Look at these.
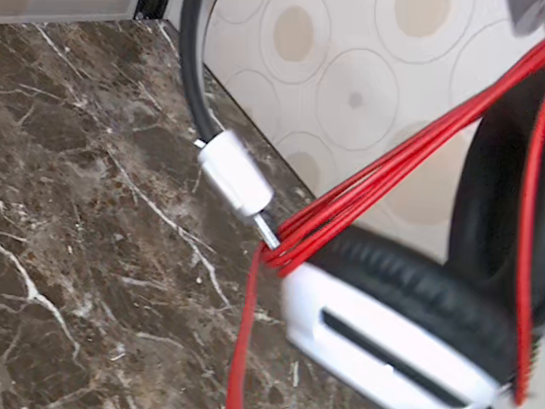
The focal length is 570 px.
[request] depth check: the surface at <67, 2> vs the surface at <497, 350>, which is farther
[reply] the surface at <67, 2>
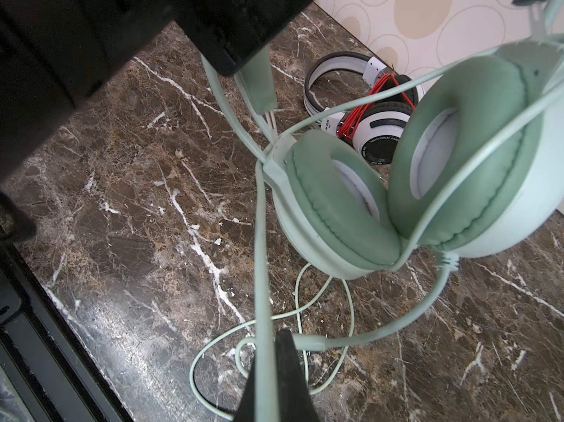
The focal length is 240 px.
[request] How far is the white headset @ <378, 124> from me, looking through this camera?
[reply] 358 mm
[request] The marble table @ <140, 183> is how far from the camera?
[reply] 346 mm
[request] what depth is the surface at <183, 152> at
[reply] 374 mm
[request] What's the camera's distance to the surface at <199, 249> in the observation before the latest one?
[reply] 546 mm
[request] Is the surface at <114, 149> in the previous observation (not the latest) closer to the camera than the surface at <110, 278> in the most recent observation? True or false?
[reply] false
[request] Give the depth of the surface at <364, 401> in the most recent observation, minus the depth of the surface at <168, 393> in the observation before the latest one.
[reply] -118 mm
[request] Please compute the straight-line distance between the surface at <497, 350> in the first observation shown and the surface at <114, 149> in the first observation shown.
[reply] 446 mm
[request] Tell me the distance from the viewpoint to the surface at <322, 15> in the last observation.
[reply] 550 mm
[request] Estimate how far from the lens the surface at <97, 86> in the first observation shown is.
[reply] 637 mm
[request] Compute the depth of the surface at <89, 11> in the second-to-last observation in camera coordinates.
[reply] 794 mm
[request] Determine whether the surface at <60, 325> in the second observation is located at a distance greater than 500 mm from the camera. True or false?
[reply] false
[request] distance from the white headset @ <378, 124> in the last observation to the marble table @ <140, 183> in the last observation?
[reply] 365 mm
